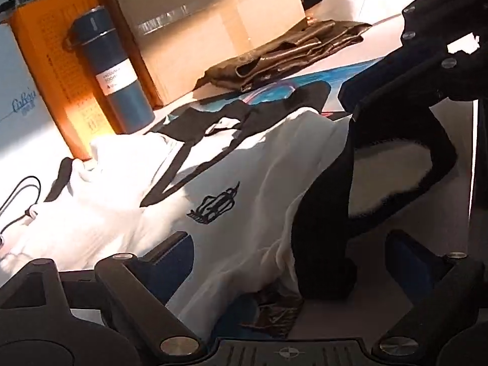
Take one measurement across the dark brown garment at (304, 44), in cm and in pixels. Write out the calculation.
Real span ≈ 25.2 cm
Edges: (216, 85), (355, 22)
Span in pixels = √((355 - 216)² + (85 - 22)²) = 153 px
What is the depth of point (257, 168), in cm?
29.1
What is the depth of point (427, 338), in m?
0.06
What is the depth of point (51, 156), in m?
0.50
